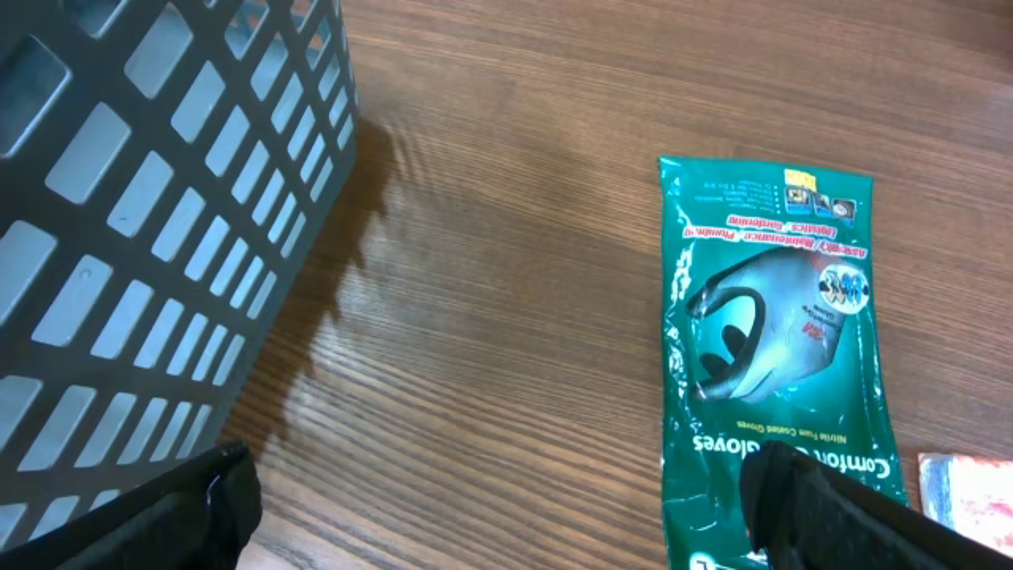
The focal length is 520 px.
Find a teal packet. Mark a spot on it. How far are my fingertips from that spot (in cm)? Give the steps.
Where the fingertips would meet: at (502, 469), depth ~ 9.5 cm
Teal packet: at (768, 326), depth ~ 30.1 cm
Forward = object depth - fingertip depth = 30.1 - 9.5 = 20.6 cm
Right of the fingertips ~ 15.4 cm
Down from the fingertips ~ -1.0 cm
Total distance = sqrt(forward**2 + right**2 + down**2) = sqrt(20.6**2 + 15.4**2 + (-1.0)**2) = 25.7 cm
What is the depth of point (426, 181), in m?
0.349
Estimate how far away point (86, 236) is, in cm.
14.3
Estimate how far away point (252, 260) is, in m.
0.241
